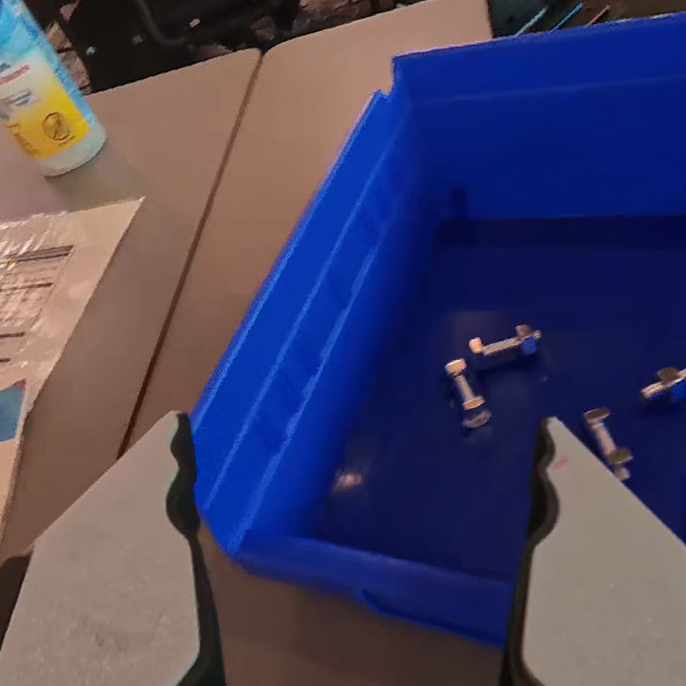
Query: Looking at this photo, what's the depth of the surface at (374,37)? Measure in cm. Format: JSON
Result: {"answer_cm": 66.0}
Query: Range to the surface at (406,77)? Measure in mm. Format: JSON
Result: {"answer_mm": 376}
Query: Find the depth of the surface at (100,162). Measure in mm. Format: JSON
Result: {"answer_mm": 663}
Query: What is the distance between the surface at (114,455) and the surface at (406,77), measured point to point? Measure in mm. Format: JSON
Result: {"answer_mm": 287}
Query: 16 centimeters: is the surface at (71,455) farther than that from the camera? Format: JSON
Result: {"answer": true}
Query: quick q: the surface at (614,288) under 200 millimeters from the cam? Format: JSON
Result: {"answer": false}
